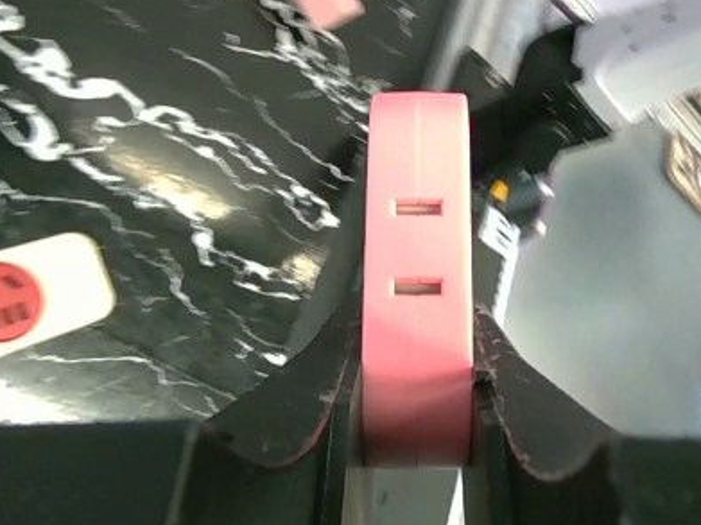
estimated 3D distance, pixel column 266, row 312 to pixel column 579, row 138 - 247 mm
range to pixel column 22, row 74 - 389 mm
pixel column 556, row 17 distance from lens - 725 mm
pixel column 579, row 138 range from camera - 479 mm
further back: pixel column 649, row 327 or pixel column 673, row 24 - Pixel column 649, row 327
pixel column 556, row 17–pixel column 31, row 330 distance - 610 mm
range delta pixel column 266, row 312 minus pixel column 31, row 330 - 108 mm
